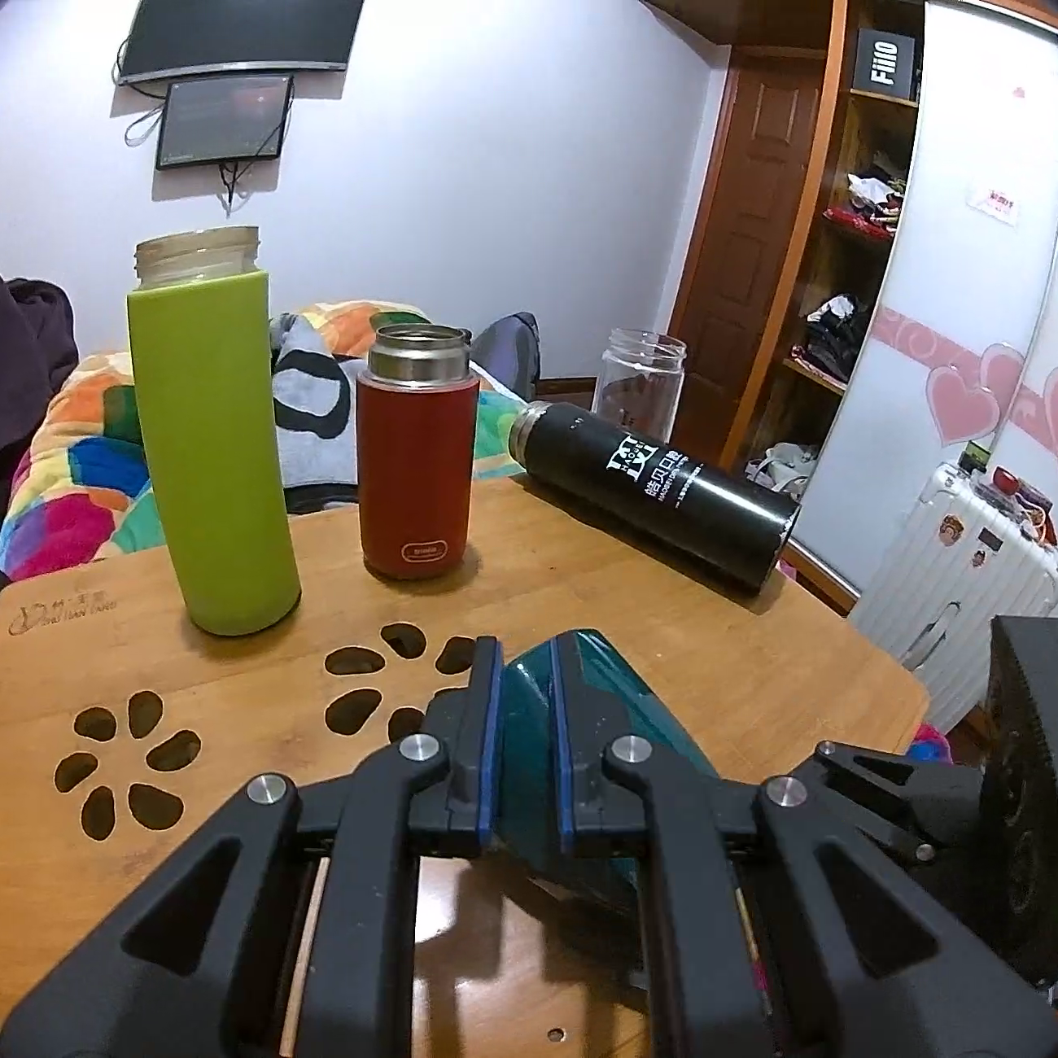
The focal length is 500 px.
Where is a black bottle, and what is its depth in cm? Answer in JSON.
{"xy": [710, 516], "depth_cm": 28.5}
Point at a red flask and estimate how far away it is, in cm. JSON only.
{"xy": [417, 395], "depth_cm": 21.0}
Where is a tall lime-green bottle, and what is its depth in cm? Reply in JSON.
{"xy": [199, 306], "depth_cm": 13.5}
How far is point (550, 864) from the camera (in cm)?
11.3
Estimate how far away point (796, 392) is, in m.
1.537
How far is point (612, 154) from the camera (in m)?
1.691
